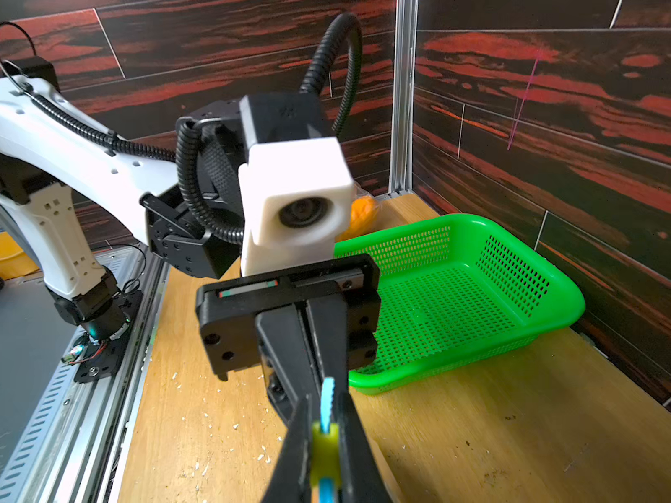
[INFO] spatial distance the blue strip at pixel (326, 401) to point (112, 462): 19.3 inches
[INFO] more distant: point (112, 462) or the blue strip at pixel (326, 401): point (112, 462)
[INFO] real distance the yellow-green slider at pixel (324, 448) to point (106, 330): 24.2 inches
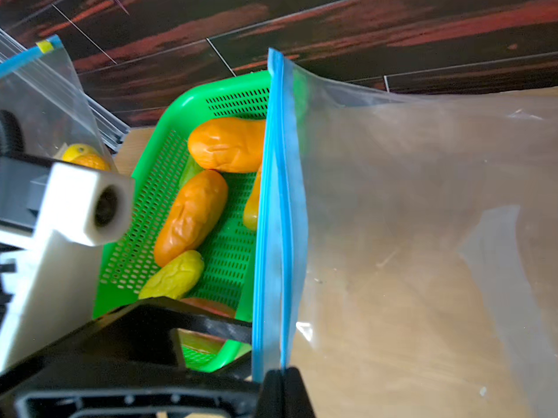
[INFO] spatial distance point (194, 108) to point (555, 396): 20.7 inches
[INFO] more distant: point (430, 40) or point (155, 63): point (155, 63)
[INFO] real distance point (474, 375) to point (492, 36): 12.2 inches
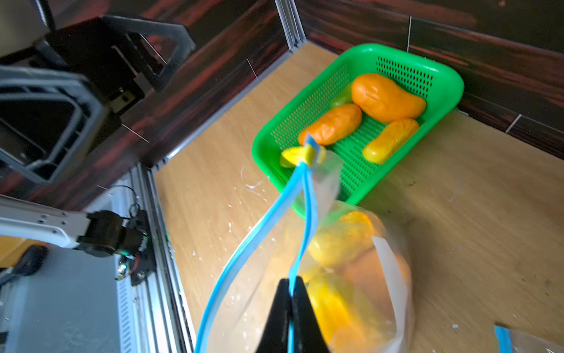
[INFO] spatial distance the orange mango at pixel (386, 97) to point (353, 134): 3.9 inches
[INFO] more distant: point (72, 77) or the orange mango at pixel (386, 97): the orange mango at pixel (386, 97)
[INFO] real distance point (72, 77) to point (259, 59): 29.7 inches
